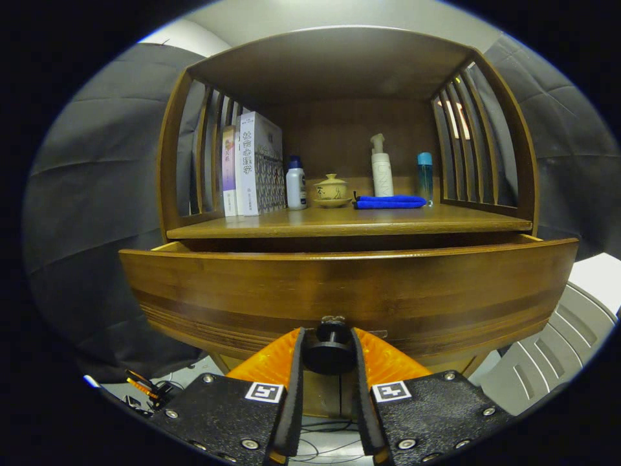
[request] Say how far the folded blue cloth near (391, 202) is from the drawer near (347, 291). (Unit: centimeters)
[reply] about 28.9 cm
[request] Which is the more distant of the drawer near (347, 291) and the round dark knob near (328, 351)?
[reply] the drawer
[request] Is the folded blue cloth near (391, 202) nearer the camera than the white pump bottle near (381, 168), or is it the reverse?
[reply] the folded blue cloth
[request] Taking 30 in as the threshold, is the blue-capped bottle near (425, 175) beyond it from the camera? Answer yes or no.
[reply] no
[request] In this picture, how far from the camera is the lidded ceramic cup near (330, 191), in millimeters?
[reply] about 434 mm
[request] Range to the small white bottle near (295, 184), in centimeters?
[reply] about 43.7 cm
